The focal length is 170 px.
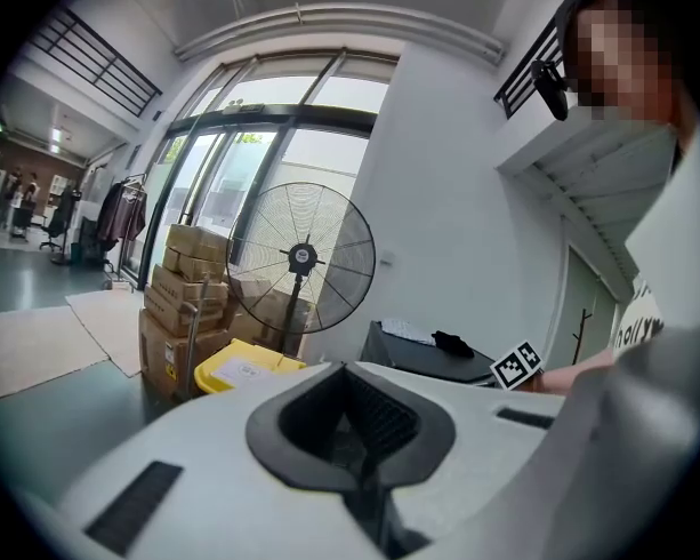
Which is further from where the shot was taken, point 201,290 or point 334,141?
point 334,141

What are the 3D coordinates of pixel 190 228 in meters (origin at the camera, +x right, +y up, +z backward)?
(-0.839, 0.278, -0.686)

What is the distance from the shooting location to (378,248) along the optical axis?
1201 millimetres

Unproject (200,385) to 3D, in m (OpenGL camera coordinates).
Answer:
(-0.517, -0.369, -0.422)

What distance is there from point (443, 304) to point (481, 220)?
30.28 inches

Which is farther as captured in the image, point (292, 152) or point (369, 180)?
point (292, 152)

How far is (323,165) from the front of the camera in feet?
5.17

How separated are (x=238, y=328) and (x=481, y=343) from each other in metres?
1.88

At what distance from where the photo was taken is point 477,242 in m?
1.18

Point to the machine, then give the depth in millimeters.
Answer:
(419, 354), 530 millimeters

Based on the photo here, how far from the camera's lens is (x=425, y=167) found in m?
1.19

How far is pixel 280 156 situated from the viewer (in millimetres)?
1574

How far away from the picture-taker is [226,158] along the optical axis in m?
1.59

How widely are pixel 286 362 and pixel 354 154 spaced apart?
191.8cm

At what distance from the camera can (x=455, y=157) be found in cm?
118.3

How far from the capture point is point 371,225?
120.1 centimetres

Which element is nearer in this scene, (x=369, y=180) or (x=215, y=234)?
(x=215, y=234)

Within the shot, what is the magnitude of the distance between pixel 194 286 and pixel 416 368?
100.2cm
